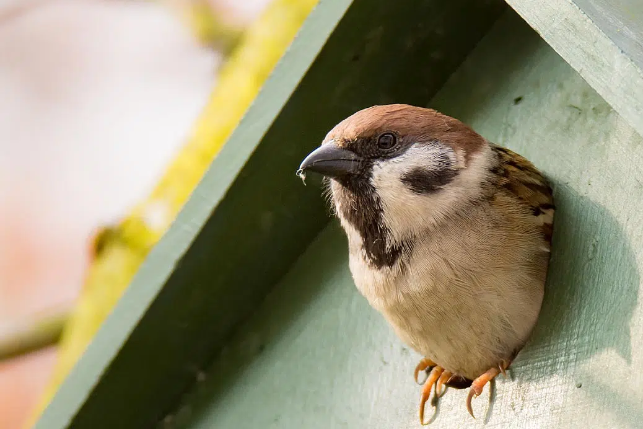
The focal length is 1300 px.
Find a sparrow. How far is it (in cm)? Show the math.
Location: (440, 238)
Endpoints: (375, 106), (505, 374)
Apparent span = √((505 - 375)² + (374 - 106)²) = 298 px
True span ≈ 5.3 cm
Depth = focal length × true span / apparent span = 1300 × 5.3 / 298 = 23.1 cm
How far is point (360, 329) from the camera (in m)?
0.267
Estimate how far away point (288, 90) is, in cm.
25.2
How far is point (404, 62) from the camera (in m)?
0.263
